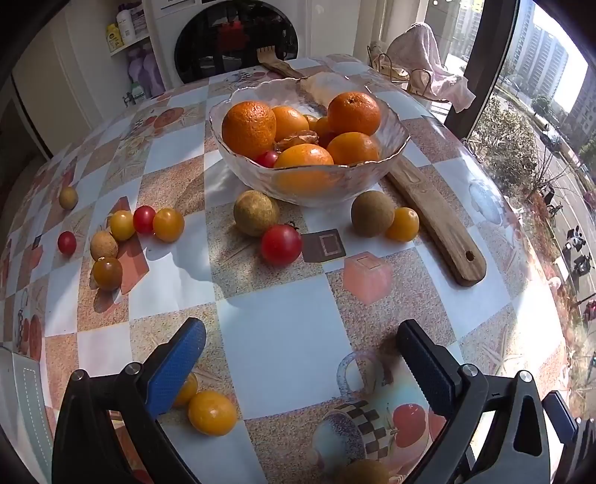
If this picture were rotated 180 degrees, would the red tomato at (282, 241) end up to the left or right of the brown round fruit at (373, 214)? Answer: right
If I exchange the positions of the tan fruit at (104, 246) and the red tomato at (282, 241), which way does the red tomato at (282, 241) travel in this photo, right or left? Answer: left
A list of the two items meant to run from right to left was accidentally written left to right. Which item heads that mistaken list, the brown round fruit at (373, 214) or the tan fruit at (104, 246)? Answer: the tan fruit
